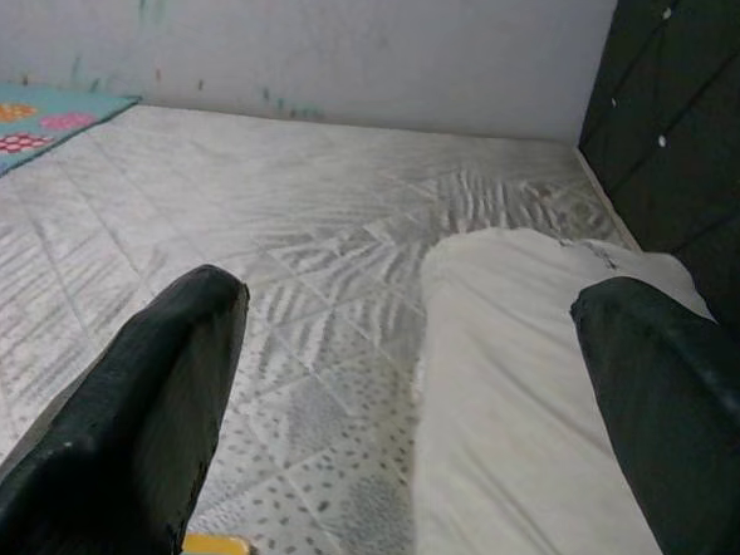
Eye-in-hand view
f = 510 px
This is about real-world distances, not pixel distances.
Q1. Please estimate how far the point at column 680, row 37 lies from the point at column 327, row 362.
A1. about 787 mm

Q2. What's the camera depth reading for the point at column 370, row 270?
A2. about 810 mm

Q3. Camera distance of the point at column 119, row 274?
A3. about 765 mm

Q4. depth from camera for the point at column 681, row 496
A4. about 72 mm

